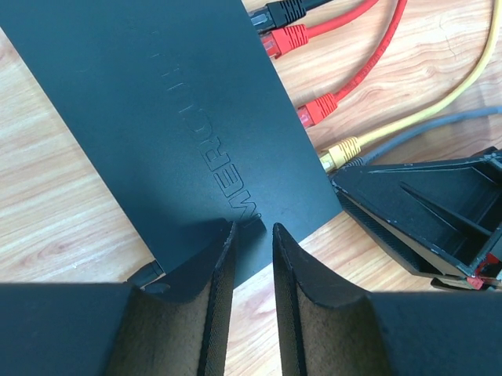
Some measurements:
To reach the yellow plug seen at (343,150), the hand has to go right.
